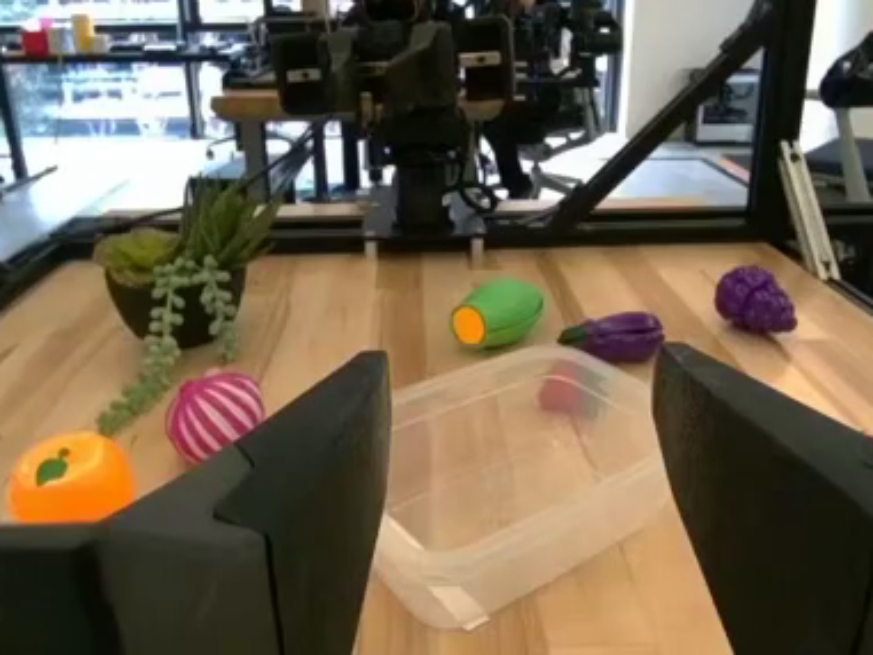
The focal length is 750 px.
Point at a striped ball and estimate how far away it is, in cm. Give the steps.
Location: (216, 413)
Opposite edges: (170, 436), (256, 383)
Apparent span = sqrt((256 - 170)^2 + (436 - 383)^2) = 101 px
Actual span ≈ 5.2 cm
Distance = focal length * actual span / apparent span = 750 * 5.2 / 101 = 38.6 cm
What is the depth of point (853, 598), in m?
0.061
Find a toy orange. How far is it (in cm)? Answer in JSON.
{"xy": [72, 484], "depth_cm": 33.6}
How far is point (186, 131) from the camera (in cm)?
419.5
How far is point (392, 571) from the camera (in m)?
0.290
